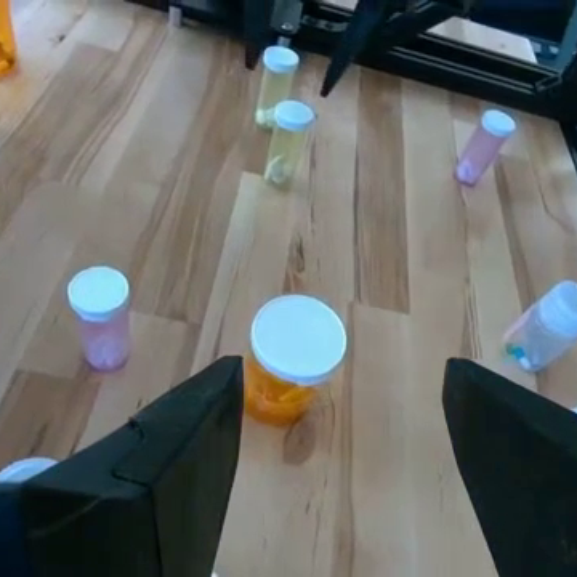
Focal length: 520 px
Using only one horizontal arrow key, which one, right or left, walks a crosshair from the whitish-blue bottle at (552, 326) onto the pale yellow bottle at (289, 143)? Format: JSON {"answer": "left"}
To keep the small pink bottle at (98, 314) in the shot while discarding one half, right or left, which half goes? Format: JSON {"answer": "right"}
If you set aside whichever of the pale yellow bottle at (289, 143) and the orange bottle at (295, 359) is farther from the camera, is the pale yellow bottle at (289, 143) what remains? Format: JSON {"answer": "no"}
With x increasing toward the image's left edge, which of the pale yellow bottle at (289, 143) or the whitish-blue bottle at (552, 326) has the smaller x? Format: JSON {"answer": "the whitish-blue bottle"}
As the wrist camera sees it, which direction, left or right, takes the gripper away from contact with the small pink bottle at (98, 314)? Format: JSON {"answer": "right"}
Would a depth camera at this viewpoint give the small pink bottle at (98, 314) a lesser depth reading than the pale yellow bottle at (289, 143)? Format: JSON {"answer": "yes"}
